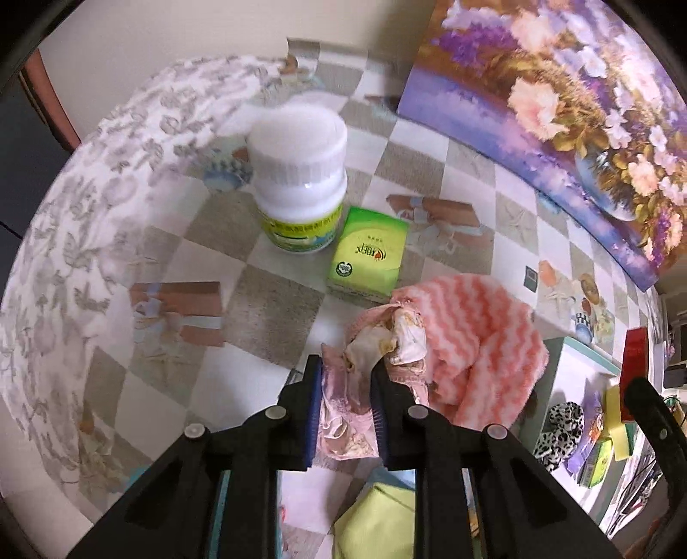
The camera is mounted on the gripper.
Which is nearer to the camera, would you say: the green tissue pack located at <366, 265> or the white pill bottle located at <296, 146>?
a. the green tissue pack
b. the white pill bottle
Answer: b. the white pill bottle
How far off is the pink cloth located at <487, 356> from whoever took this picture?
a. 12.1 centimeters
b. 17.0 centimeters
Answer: b. 17.0 centimeters
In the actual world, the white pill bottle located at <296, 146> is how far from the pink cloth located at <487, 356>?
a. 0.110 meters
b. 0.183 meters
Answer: b. 0.183 meters
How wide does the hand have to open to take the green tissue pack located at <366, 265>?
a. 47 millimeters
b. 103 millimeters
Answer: a. 47 millimeters
